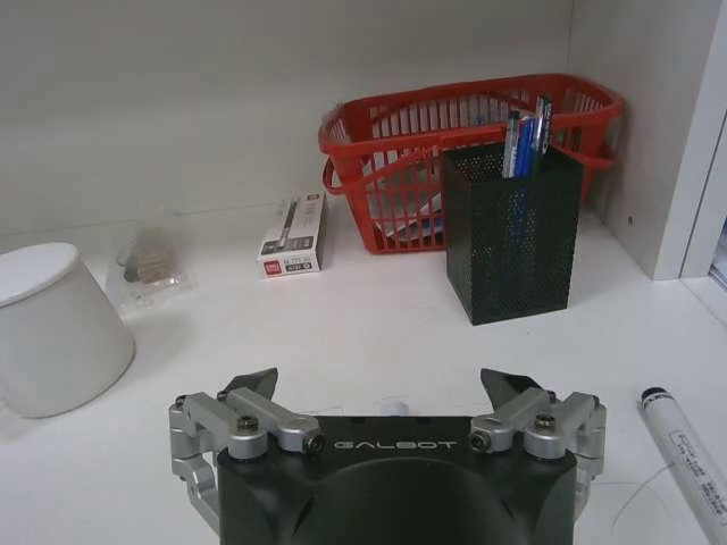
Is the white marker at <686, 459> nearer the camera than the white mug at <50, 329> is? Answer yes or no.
Yes
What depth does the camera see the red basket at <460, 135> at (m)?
0.33 metres
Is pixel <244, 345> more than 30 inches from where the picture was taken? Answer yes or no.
No
